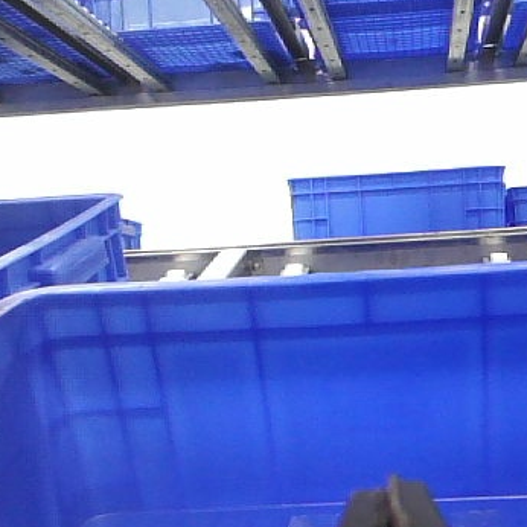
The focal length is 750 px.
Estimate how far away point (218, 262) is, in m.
1.082
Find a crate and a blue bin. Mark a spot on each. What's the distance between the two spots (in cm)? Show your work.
Crate: at (428, 201), depth ~ 150.9 cm
Blue bin: at (127, 462), depth ~ 49.3 cm
Difference in the image plane ~ 44.6 cm
Depth difference = 150.9 - 49.3 = 101.6 cm
Straight-line distance = sqrt(difference in the image plane**2 + depth difference**2) = sqrt(44.6**2 + 101.6**2) = 111.0 cm
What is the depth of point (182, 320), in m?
0.456
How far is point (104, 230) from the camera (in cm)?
71.9
